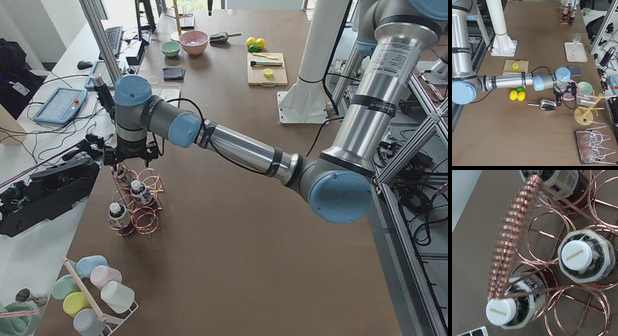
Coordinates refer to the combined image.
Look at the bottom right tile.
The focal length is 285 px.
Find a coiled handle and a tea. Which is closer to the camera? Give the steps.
Coiled handle: pixel (512, 239), depth ≈ 33.8 cm
Tea: pixel (583, 256), depth ≈ 30.2 cm
Depths: 30.2 < 33.8
Closer: tea
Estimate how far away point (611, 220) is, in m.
0.502
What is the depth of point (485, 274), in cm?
55.8
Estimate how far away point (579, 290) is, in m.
0.502
